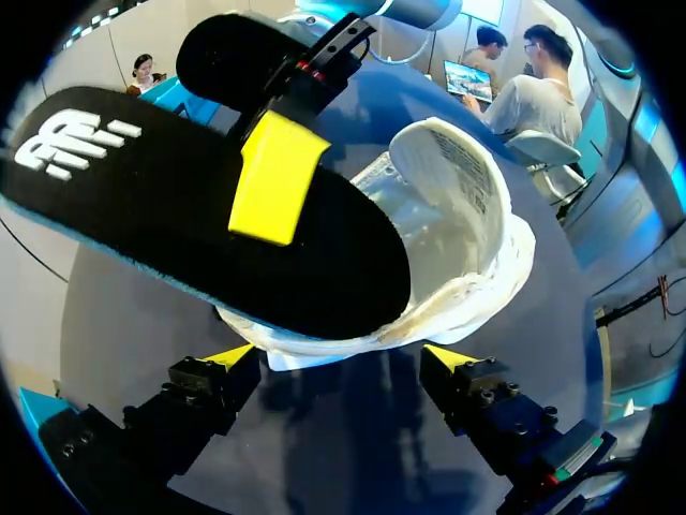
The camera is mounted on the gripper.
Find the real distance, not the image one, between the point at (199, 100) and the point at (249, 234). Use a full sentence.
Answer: The point at (199, 100) and the point at (249, 234) are 20.3 in apart.
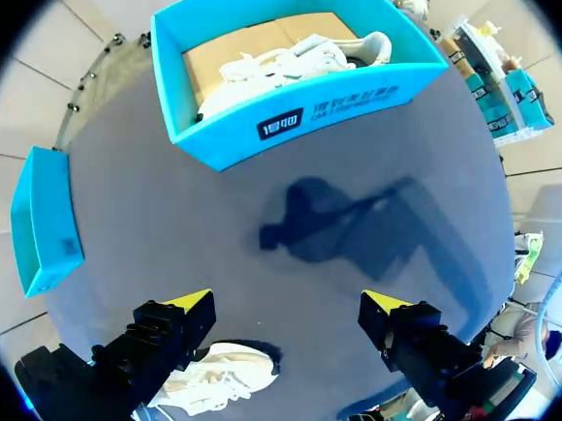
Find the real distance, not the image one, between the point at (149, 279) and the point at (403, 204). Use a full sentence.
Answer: The point at (149, 279) and the point at (403, 204) are 18.2 in apart.
